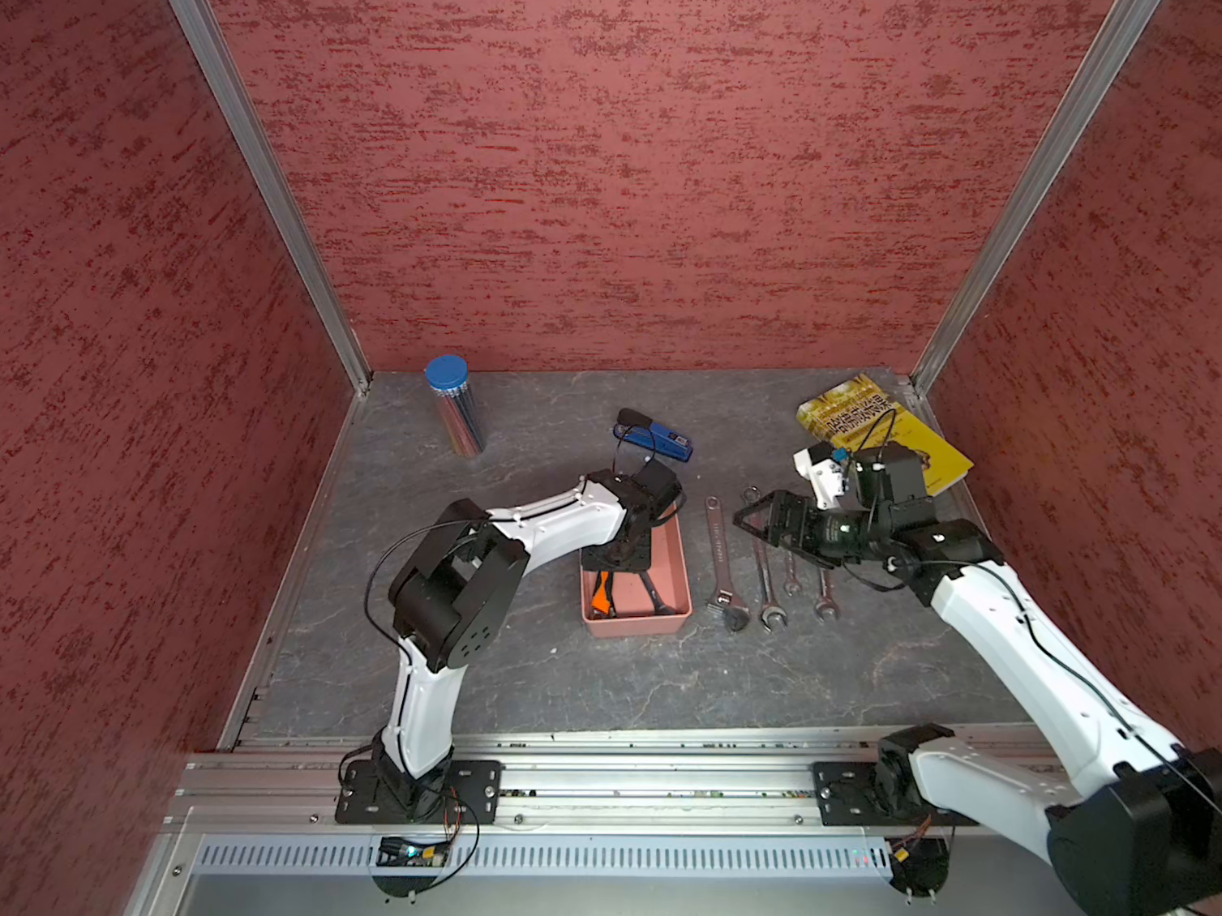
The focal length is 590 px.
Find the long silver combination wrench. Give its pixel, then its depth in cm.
(726, 593), 92.7 cm
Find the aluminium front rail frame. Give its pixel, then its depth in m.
(678, 830), 0.735 m
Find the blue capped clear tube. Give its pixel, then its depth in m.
(447, 375), 0.954 m
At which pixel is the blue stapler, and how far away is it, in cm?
(628, 424), 112.4 cm
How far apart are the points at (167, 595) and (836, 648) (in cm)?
91.5
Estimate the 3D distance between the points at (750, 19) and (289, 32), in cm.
61.2
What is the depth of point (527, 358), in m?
1.248
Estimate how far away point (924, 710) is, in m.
0.829
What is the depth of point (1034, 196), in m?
0.941
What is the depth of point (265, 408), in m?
0.940
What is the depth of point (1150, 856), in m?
0.384
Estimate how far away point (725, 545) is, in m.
0.982
